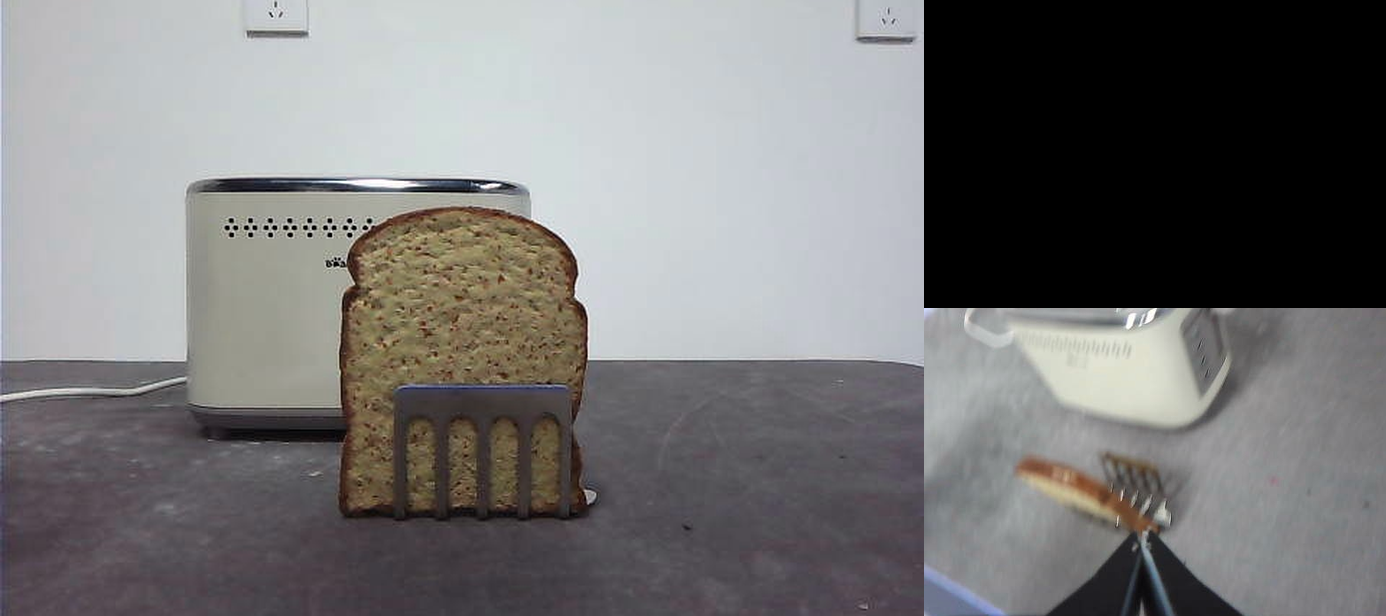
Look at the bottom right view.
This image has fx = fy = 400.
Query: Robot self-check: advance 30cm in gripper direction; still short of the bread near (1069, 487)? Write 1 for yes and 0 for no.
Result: 0
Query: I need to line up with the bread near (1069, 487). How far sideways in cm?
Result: 6.2cm left
